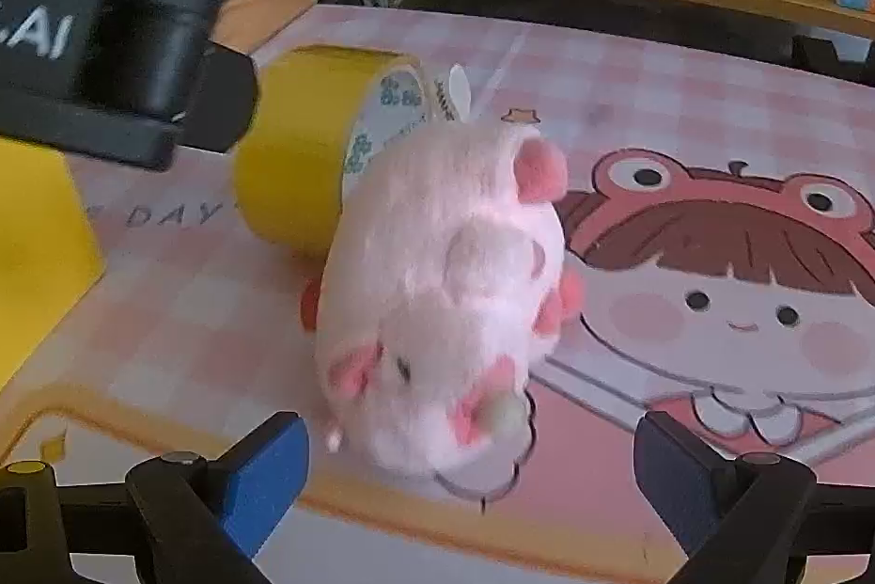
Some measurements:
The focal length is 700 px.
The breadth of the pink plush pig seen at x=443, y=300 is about 7.7 centimetres.
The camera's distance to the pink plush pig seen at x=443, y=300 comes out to 18.5 centimetres.
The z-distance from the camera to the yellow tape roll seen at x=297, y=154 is 22.8 centimetres.
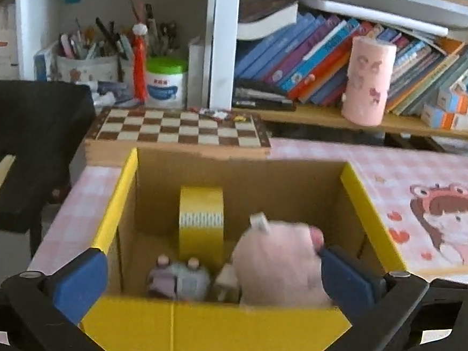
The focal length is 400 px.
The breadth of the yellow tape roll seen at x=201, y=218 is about 4.2 centimetres.
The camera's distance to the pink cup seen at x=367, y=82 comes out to 69.6 centimetres.
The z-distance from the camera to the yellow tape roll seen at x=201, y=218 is 36.8 centimetres.
